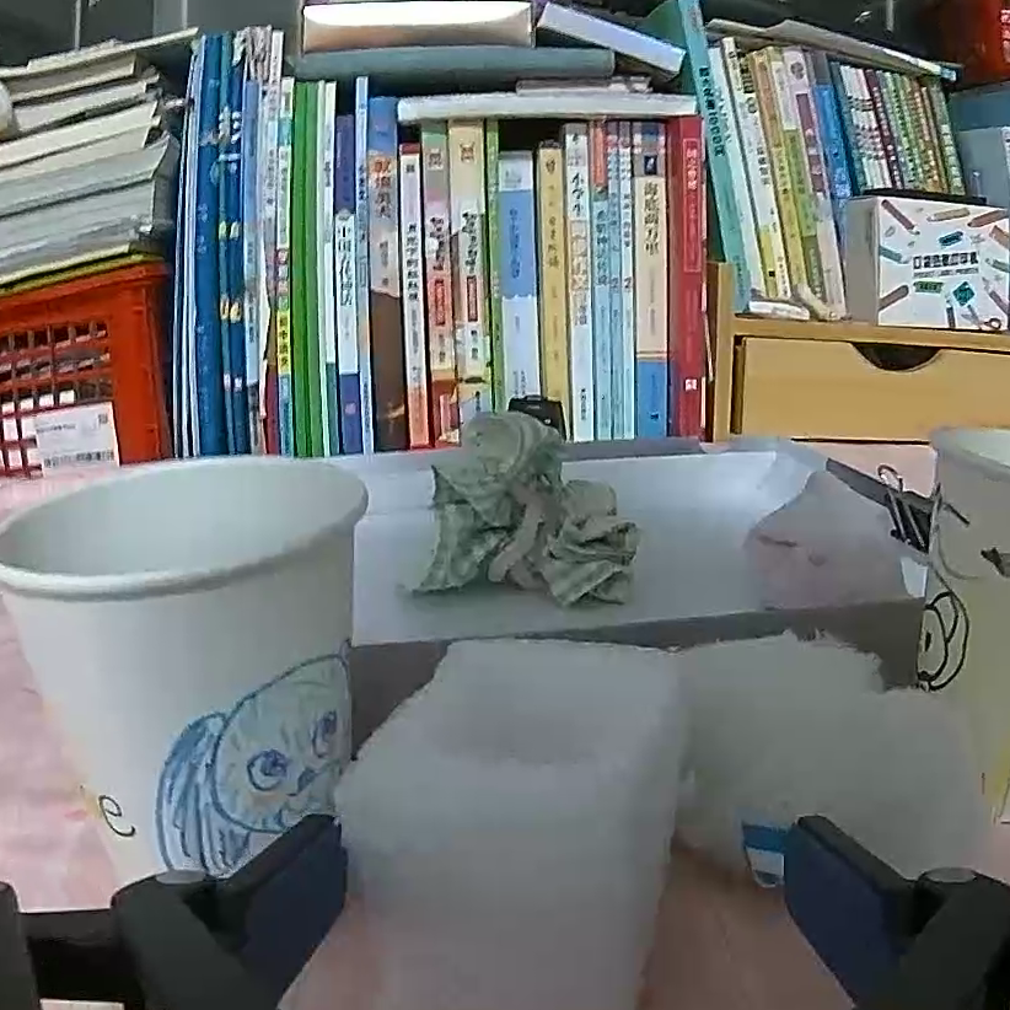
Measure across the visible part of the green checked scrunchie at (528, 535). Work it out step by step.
Real size ≈ 6.7 cm
Edge pixels: (433, 498), (619, 513)
Apparent size = sqrt((619 - 433)^2 + (513 - 498)^2) = 187 px
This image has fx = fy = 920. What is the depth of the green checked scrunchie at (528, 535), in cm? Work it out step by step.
Distance = focal length * real size / apparent size = 920 * 6.7 / 187 = 33.0 cm
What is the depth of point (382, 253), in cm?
56.5
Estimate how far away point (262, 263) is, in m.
0.53
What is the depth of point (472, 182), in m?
0.56
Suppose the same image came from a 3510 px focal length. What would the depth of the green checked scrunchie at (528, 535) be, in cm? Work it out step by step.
Distance = focal length * real size / apparent size = 3510 * 6.7 / 187 = 125.8 cm
